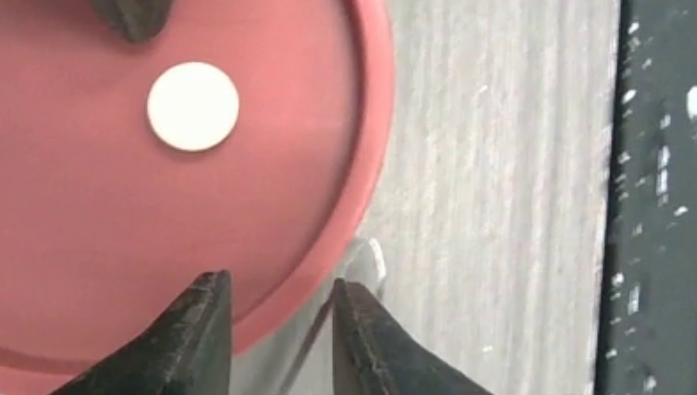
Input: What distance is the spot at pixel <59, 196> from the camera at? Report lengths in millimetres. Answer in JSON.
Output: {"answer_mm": 178}
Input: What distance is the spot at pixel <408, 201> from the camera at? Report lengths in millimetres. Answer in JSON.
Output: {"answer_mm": 345}
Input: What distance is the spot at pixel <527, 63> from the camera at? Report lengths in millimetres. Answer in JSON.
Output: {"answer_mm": 351}
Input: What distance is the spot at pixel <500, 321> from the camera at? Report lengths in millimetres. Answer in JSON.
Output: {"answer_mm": 347}
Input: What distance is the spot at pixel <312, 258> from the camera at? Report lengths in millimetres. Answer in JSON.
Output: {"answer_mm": 173}
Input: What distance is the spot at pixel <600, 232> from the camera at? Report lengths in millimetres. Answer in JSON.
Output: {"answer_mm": 351}
